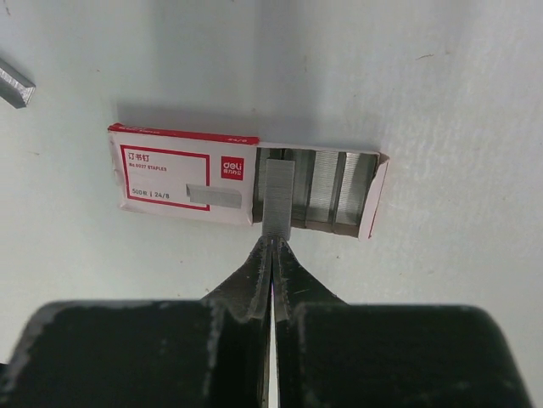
<question>depth of point x=116, y=28
Reply in plain English.</question>
<answer>The camera is 13.8 centimetres from point x=116, y=28.</answer>
<question>Along the viewing direction, how far away is the staple box seen at x=183, y=173? Reply in plain English.</question>
<answer>I'd say 14.9 centimetres.</answer>
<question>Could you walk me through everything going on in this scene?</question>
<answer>A dark two-fingered gripper reaches in from the bottom of the view, with its tips at a strip of silvery staples over an open red and white box. The box holds more rows of staples, and another staple strip rests on its printed cover. Everything is on a pale grey surface, with one more metallic piece near the left edge.</answer>
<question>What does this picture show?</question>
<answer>It shows a dark gripper at a strip of staples above an open red and white staple box on a pale surface.</answer>
